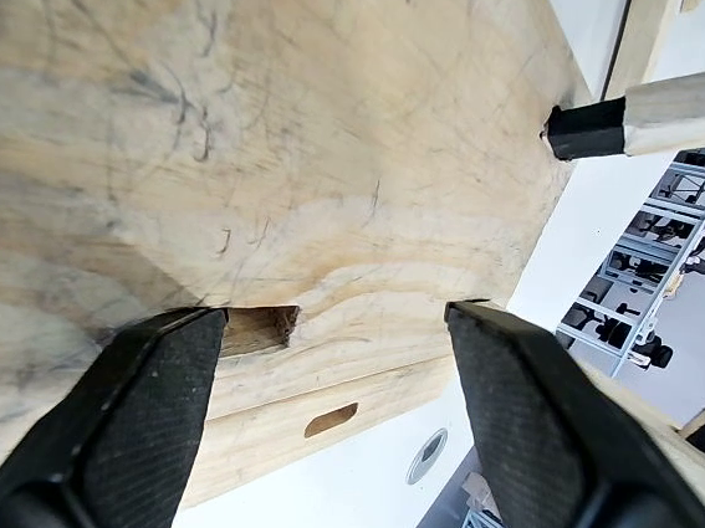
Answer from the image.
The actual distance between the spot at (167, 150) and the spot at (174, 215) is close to 1.2 centimetres.
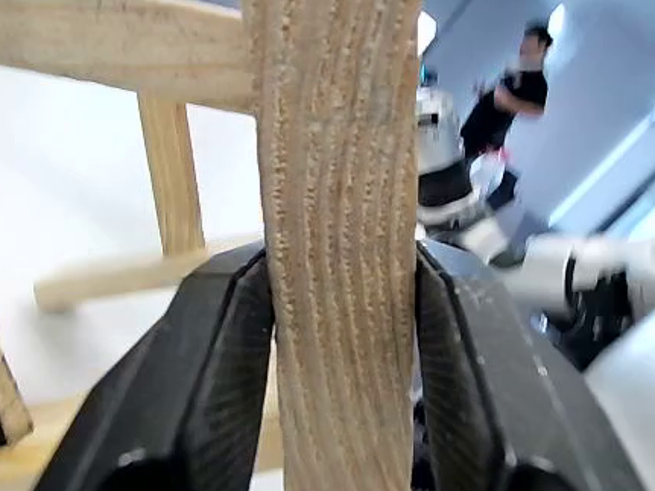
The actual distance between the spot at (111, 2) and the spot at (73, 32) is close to 1.2 centimetres.
